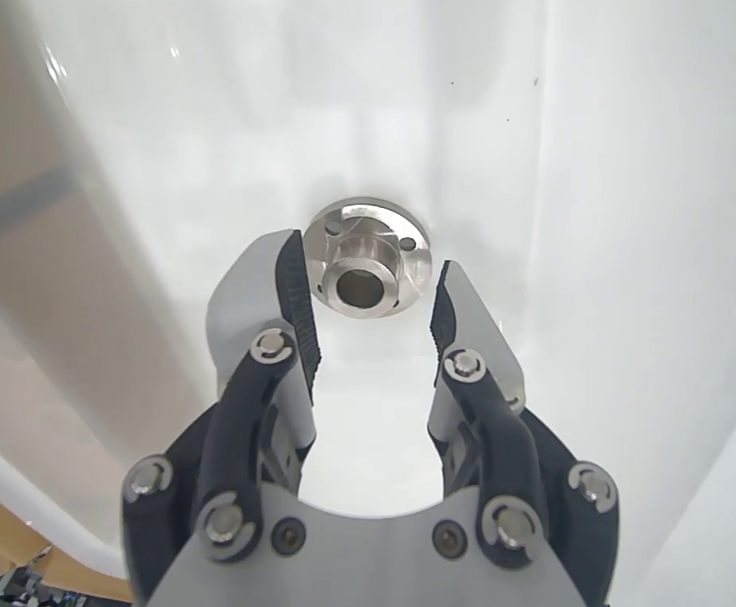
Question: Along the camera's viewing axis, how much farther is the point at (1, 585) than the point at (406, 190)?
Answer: 257.0cm

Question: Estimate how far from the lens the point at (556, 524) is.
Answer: 7.1cm

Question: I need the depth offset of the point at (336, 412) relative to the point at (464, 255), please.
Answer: 7.2cm

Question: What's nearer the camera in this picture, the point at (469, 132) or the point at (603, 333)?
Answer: the point at (469, 132)

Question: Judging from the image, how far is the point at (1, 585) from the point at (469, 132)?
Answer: 440.2cm

